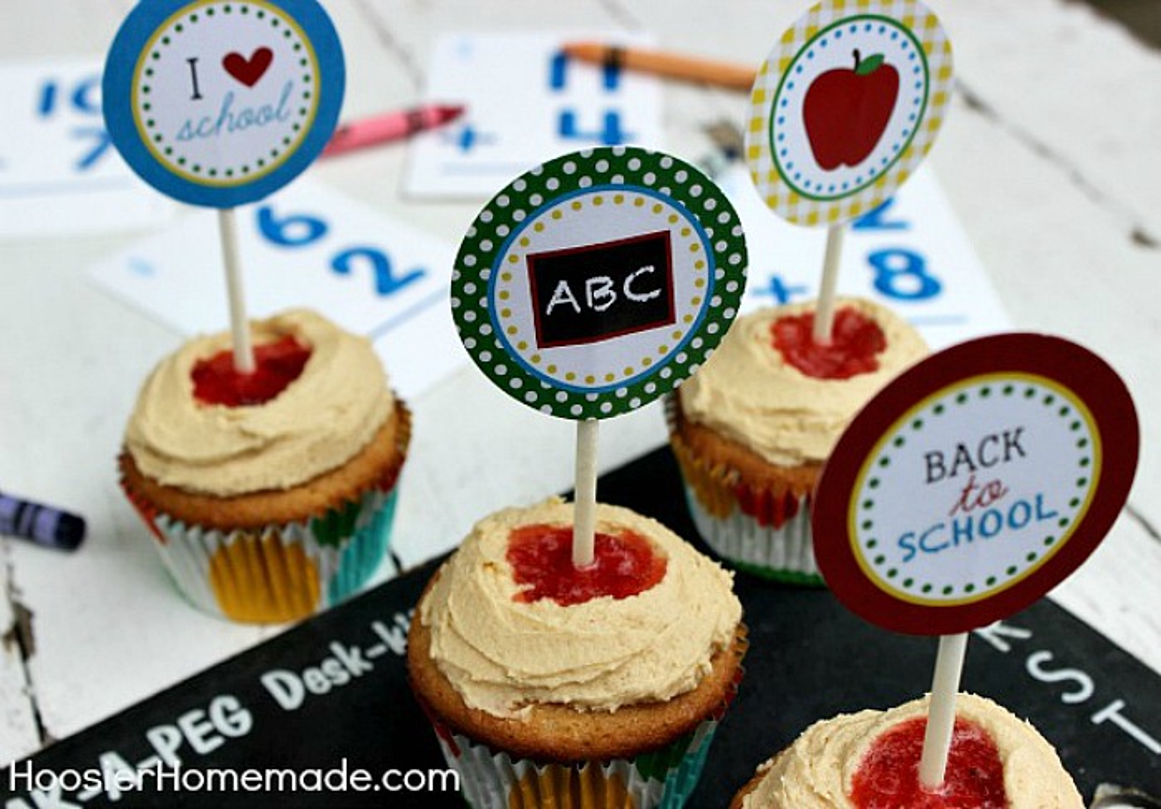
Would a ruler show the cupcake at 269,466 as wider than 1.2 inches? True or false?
true
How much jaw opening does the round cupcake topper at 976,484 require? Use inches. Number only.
2.4
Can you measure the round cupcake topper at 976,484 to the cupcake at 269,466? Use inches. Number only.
7.0
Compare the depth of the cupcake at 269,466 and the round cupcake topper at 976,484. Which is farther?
cupcake
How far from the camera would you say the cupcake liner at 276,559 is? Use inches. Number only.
20.4
